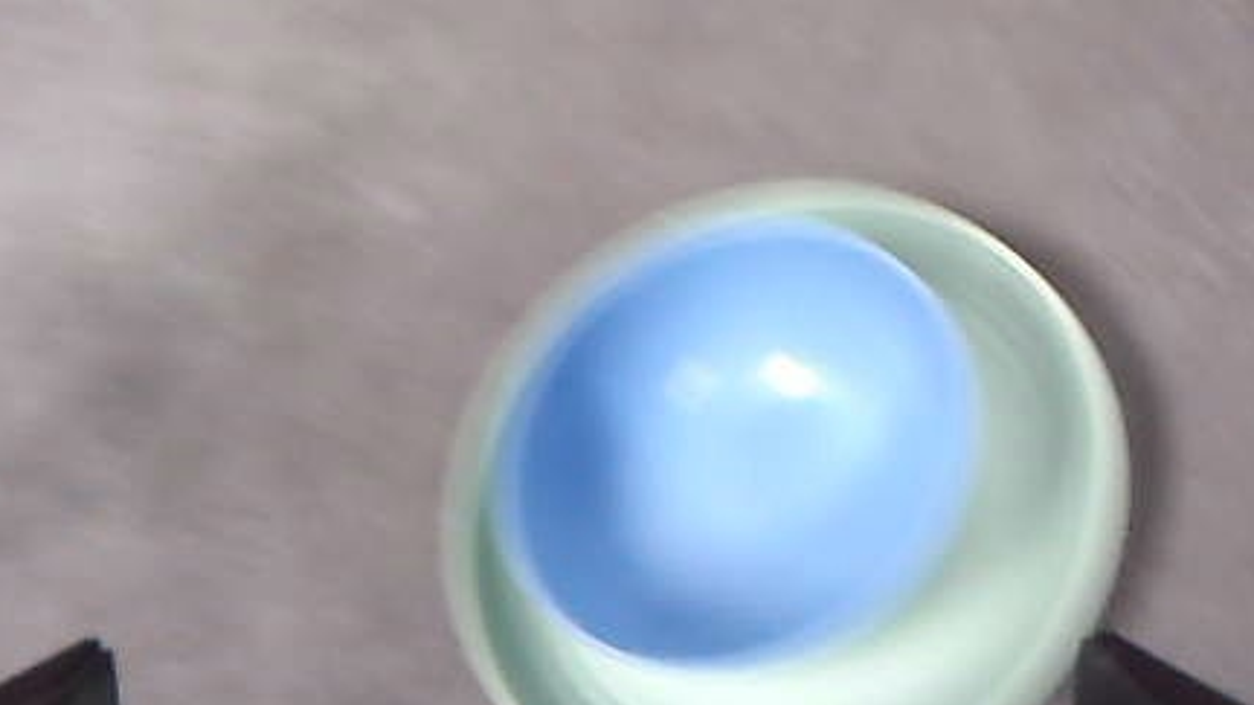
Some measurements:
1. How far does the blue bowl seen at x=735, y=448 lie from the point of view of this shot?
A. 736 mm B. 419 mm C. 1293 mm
B
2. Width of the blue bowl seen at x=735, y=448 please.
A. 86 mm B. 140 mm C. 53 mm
B
